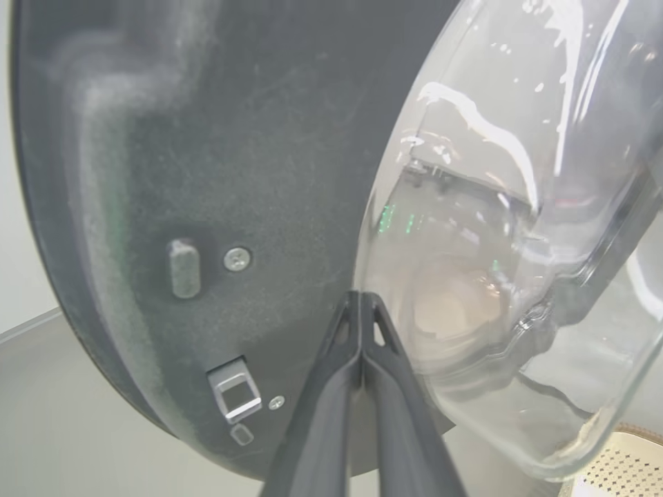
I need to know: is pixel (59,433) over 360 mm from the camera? yes
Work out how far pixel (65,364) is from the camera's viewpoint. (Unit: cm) 53.9 cm
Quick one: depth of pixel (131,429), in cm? 47.3 cm
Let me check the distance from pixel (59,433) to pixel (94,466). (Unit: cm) 7.9 cm
